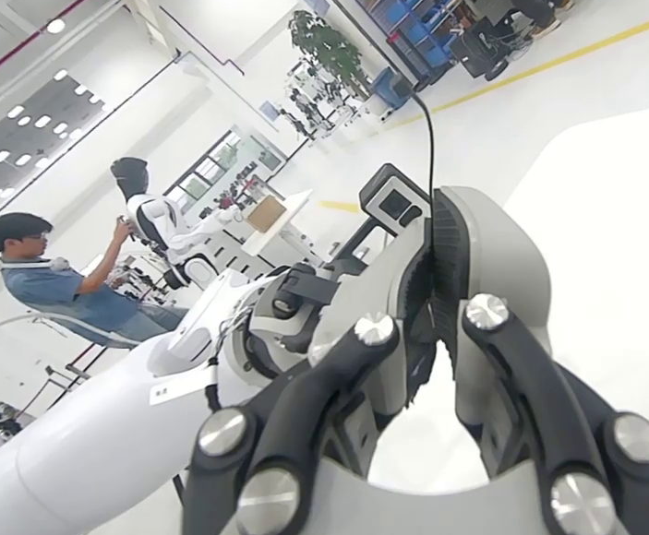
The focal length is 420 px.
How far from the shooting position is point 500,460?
0.08 meters

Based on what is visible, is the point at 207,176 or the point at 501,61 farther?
the point at 207,176

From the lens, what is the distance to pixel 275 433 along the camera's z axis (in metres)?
0.07

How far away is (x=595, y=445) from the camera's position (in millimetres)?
65

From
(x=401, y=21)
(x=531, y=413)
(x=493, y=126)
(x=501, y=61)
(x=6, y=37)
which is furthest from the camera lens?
(x=6, y=37)

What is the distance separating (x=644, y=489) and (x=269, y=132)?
6.82 meters

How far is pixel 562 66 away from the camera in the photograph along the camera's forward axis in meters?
2.35

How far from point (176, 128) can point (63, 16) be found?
1.92 meters

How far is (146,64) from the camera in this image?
6630 millimetres

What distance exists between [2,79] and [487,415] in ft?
25.35

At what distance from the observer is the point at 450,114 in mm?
3644

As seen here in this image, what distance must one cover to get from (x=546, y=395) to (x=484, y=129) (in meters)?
3.13

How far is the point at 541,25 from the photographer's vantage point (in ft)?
9.63

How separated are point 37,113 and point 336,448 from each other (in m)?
7.62

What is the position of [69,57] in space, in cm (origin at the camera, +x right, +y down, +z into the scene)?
(-338.0, -298.3, 646.9)

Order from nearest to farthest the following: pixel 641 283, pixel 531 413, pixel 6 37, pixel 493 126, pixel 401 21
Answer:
pixel 531 413 → pixel 641 283 → pixel 493 126 → pixel 401 21 → pixel 6 37

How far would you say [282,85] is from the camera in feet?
20.54

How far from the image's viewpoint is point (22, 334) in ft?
19.29

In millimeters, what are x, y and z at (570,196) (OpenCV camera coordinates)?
(331, -95, 484)

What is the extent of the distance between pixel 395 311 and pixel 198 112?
281.49 inches

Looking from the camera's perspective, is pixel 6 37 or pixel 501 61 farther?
pixel 6 37

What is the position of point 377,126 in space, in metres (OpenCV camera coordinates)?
(0.712, -1.851, 5.202)

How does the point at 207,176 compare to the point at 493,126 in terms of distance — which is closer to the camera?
the point at 493,126
